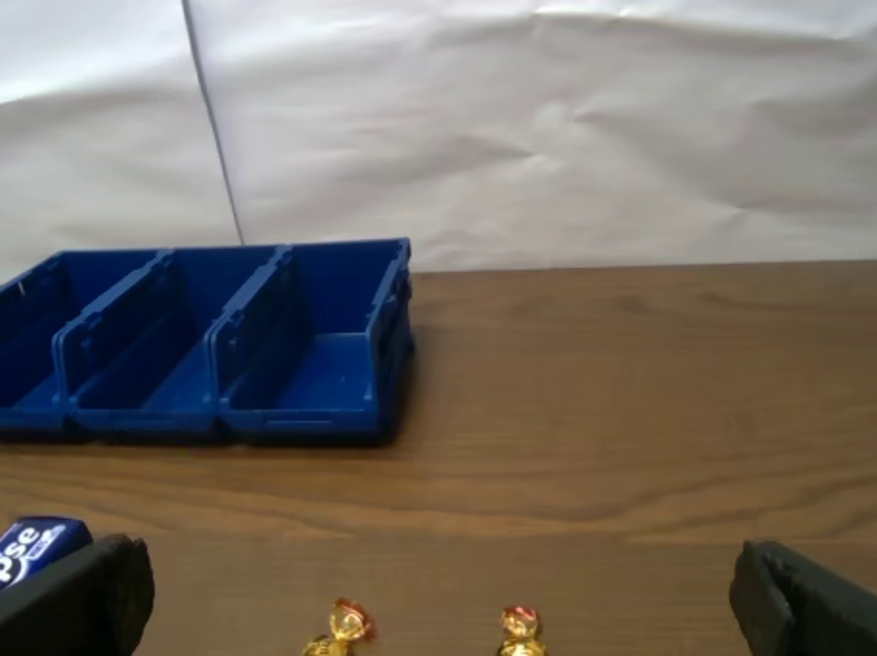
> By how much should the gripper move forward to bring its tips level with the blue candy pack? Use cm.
15.1
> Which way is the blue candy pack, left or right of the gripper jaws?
left
